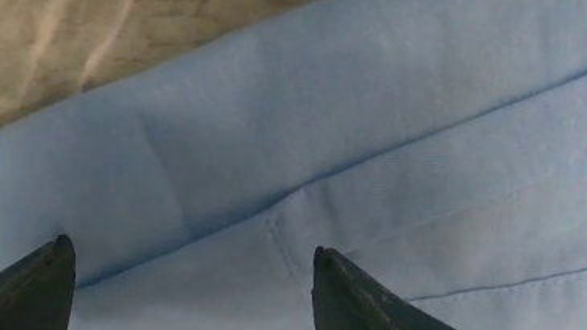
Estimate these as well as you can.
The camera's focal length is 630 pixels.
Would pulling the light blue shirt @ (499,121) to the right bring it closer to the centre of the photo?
no
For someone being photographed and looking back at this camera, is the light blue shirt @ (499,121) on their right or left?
left
